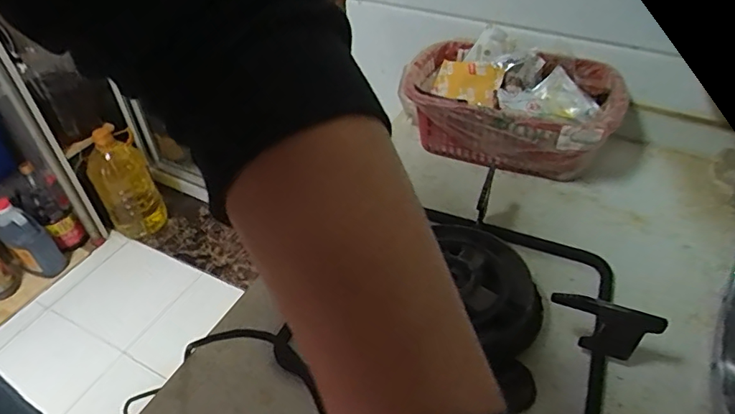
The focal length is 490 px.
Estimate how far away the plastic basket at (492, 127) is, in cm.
54.3
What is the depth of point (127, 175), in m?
1.41
